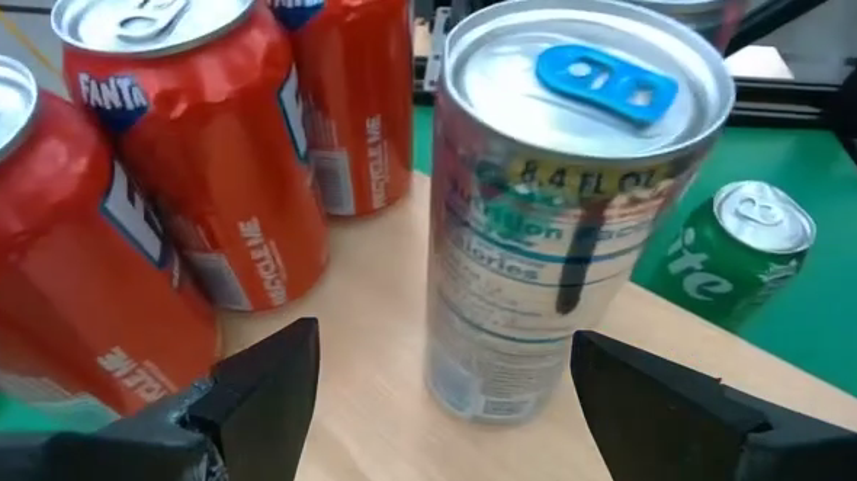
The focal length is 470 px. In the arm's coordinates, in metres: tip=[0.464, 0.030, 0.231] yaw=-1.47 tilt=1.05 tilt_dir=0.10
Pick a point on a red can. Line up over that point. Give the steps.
Red can: pixel (74, 318)
Spot straight below the gripper: (432, 462)
Offset right in the picture ≈ -0.093 m
Offset up in the picture ≈ 0.008 m
Picture right, in the arm's axes = (cos(yaw), sin(yaw)) = (cos(-1.47), sin(-1.47)) = (0.101, -0.995)
Picture up, in the arm's axes = (-sin(yaw), cos(yaw)) = (0.995, 0.101)
Move = offset right × picture right + offset up × picture up = -0.093 × (0.101, -0.995) + 0.008 × (0.995, 0.101) = (-0.001, 0.093) m
Target = tip + move = (0.464, 0.030) + (-0.001, 0.093) = (0.463, 0.123) m
Length of the move = √((-0.001)² + 0.093²) = 0.093 m
Already lined up (within 0.02 m)? 0.093 ≥ 0.02, so no
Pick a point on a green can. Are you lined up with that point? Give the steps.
Green can: pixel (742, 241)
Spot straight below the gripper: (432, 462)
Offset right in the picture ≈ 0.179 m
Offset up in the picture ≈ 0.125 m
Picture right, in the arm's axes = (cos(yaw), sin(yaw)) = (cos(-1.47), sin(-1.47)) = (0.101, -0.995)
Picture up, in the arm's axes = (-sin(yaw), cos(yaw)) = (0.995, 0.101)
Move = offset right × picture right + offset up × picture up = 0.179 × (0.101, -0.995) + 0.125 × (0.995, 0.101) = (0.142, -0.165) m
Target = tip + move = (0.464, 0.030) + (0.142, -0.165) = (0.606, -0.135) m
Length of the move = √(0.142² + (-0.165)²) = 0.218 m
Lined up (within 0.02 m)? 0.218 ≥ 0.02, so no
